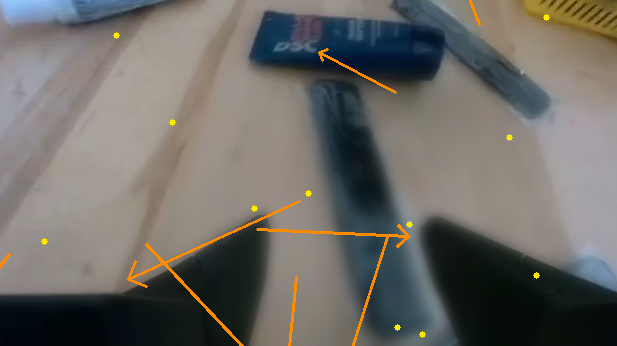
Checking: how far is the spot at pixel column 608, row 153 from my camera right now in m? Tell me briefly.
Around 0.197 m.

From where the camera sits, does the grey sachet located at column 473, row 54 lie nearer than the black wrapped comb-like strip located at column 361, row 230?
no

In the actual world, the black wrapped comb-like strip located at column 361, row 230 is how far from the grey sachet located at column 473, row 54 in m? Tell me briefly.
Straight line: 0.159 m.

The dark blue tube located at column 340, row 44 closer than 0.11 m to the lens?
no

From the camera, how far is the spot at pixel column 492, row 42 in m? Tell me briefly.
0.236 m or so.

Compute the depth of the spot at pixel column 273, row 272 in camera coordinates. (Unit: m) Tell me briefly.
0.127 m or so.

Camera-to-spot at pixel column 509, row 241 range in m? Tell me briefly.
About 0.153 m from the camera.

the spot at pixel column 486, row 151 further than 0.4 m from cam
no

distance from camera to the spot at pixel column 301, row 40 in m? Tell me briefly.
Maybe 0.178 m.

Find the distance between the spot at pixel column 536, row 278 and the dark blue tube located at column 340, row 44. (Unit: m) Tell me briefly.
Best guess: 0.144 m.

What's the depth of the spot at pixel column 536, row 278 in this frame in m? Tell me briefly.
Roughly 0.063 m from the viewpoint.

